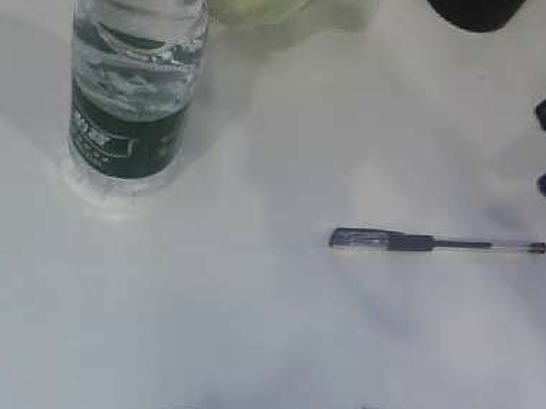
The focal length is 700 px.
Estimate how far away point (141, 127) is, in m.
0.330
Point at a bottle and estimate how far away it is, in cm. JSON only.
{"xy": [141, 9], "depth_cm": 27.6}
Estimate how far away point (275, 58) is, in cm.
46.4
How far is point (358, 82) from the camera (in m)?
0.476
